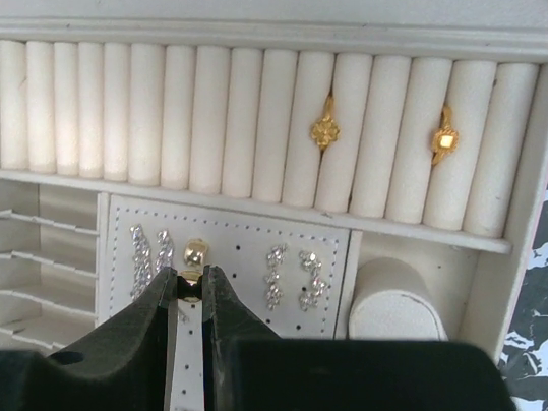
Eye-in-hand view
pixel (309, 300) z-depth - 175 mm
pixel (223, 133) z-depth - 181 mm
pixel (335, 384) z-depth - 32 mm
